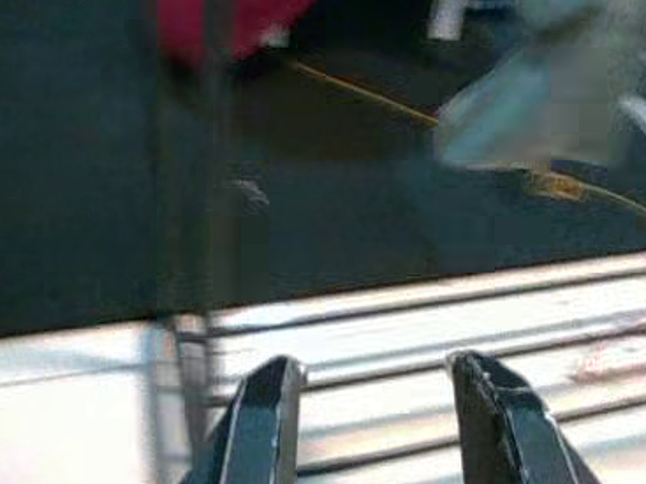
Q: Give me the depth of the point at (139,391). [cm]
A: around 98.9cm
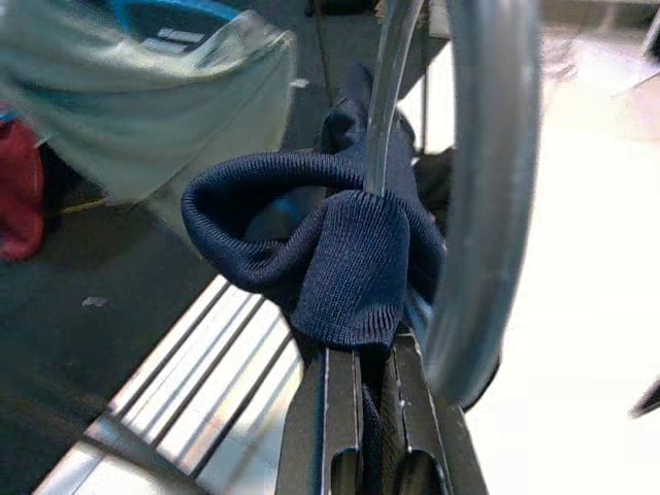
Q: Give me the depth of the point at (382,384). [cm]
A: around 8.0cm
